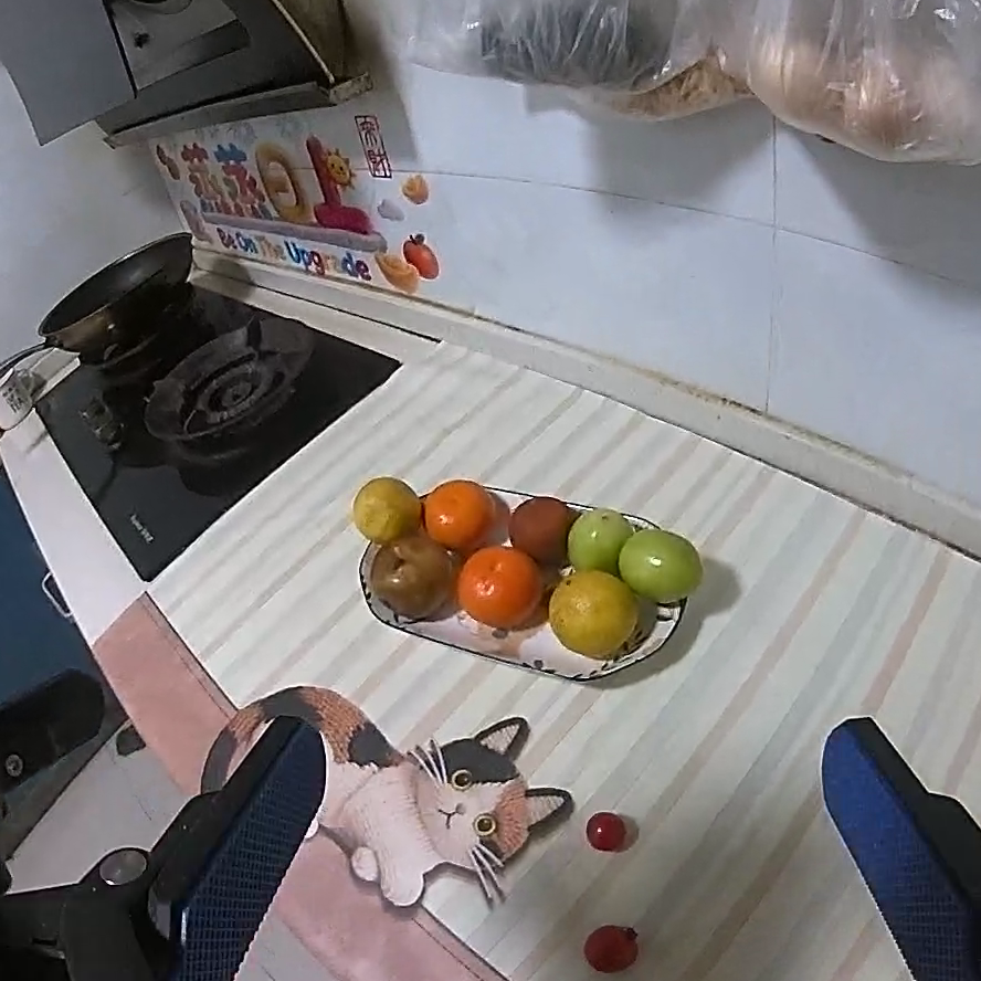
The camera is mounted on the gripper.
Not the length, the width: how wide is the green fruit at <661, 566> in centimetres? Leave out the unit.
6.0

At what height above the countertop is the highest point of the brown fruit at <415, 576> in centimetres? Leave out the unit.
6.5

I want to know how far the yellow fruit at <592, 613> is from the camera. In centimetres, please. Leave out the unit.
46.5

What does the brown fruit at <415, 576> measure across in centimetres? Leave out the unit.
6.6

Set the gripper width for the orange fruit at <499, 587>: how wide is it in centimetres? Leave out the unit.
6.4

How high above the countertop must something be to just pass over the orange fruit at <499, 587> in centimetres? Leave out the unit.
5.8

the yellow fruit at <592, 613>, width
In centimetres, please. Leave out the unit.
6.1

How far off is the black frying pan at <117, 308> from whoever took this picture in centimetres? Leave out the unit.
82.3

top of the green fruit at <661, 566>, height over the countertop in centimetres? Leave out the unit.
7.2

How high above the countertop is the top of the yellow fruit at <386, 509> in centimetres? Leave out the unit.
8.1

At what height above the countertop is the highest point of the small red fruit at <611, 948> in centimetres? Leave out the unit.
2.3

